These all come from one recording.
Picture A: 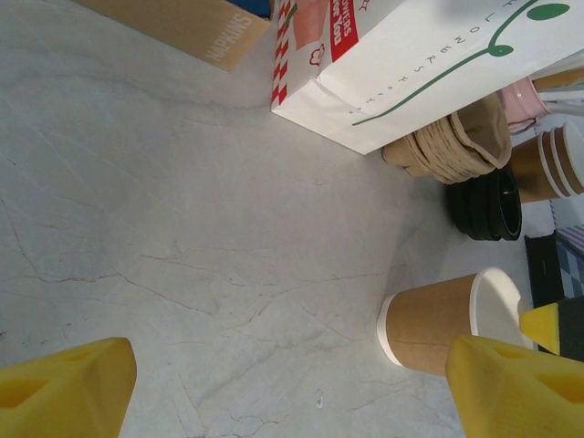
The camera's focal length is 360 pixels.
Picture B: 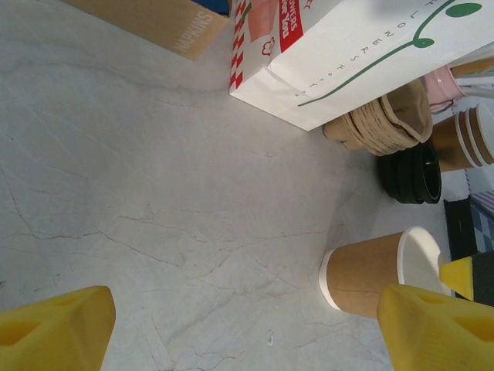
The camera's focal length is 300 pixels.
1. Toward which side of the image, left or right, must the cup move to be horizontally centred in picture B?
Left
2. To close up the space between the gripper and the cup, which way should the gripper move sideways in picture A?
Right
